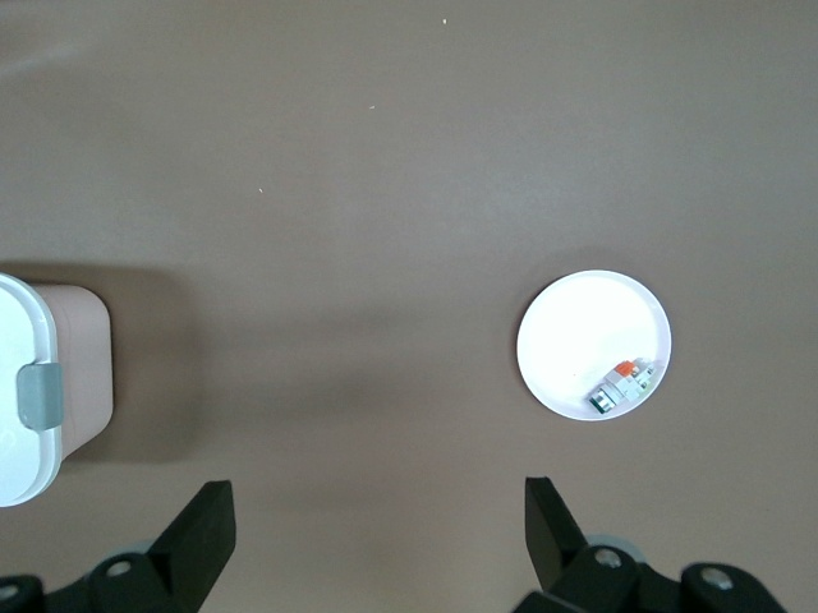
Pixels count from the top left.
Does the white plate surpass 0.4 meters in width?
(1) No
(2) Yes
1
What's the distance from my viewpoint to the white plate?
(1) 0.603 meters
(2) 1.003 meters
1
